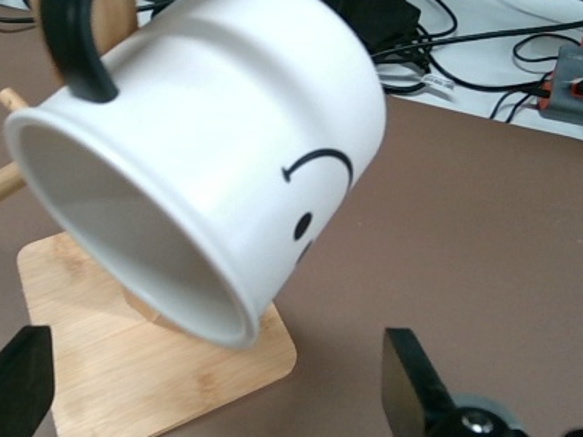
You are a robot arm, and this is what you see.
* **depth to the cup:** 0.13 m
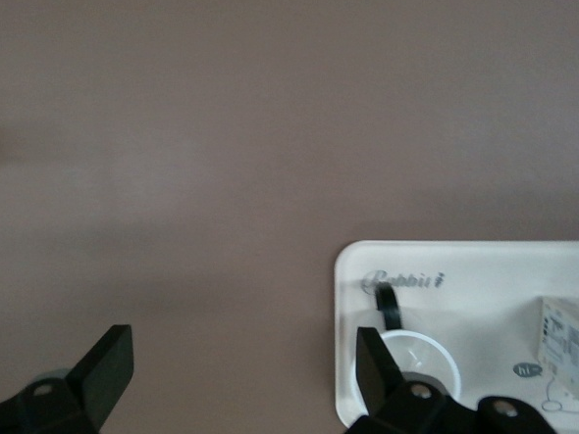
* **depth to the small box at (557, 353):** 0.35 m
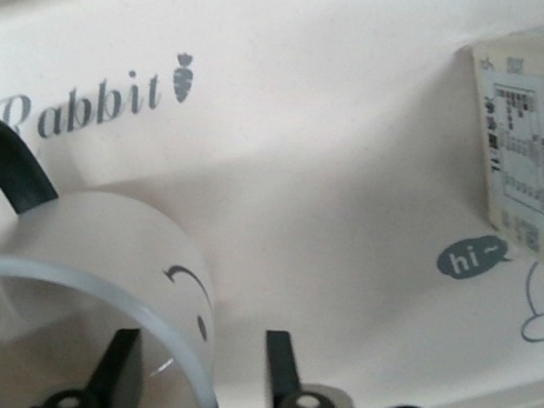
* **depth to the tray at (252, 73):** 0.19 m
